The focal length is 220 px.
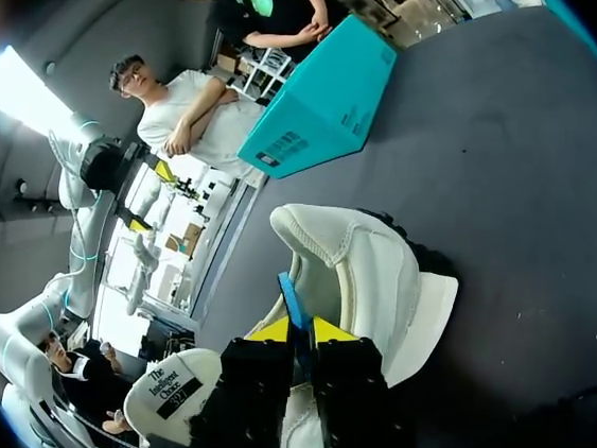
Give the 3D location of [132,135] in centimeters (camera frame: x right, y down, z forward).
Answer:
(-354.7, -194.3, 349.9)

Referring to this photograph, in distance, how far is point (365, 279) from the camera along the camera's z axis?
98mm

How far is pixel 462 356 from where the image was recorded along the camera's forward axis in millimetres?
92

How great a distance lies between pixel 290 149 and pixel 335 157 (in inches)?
3.77

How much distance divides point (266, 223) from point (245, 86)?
471.6 centimetres

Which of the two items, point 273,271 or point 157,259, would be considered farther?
point 157,259

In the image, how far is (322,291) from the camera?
12.9 centimetres

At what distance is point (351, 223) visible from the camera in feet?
0.374

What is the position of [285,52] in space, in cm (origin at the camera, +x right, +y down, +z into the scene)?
(-7.4, -93.2, 94.6)

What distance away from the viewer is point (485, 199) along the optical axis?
4.92 inches

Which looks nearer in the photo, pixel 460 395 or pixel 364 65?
pixel 460 395

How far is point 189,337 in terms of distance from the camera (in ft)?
6.709

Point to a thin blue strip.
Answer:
(290, 291)

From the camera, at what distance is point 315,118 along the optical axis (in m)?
0.288

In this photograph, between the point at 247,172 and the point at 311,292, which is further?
the point at 247,172

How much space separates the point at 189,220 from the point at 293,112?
432.5cm

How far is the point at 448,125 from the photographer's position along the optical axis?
0.596ft

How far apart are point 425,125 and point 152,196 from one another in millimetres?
1603
